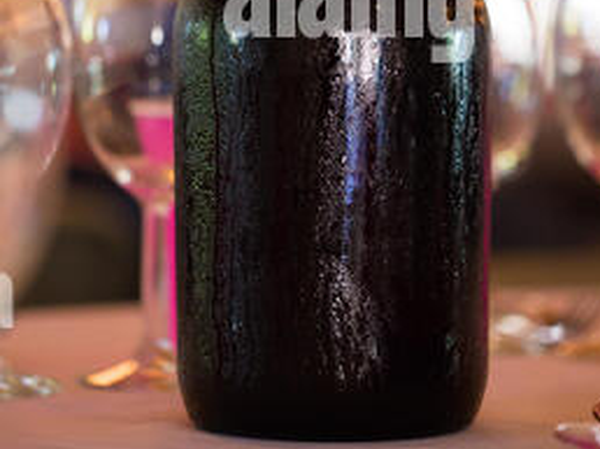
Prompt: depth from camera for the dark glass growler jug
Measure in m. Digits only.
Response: 1.09

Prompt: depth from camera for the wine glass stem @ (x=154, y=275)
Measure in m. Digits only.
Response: 1.30

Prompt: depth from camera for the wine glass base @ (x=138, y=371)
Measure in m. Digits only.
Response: 1.26

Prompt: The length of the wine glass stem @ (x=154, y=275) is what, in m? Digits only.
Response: 0.06

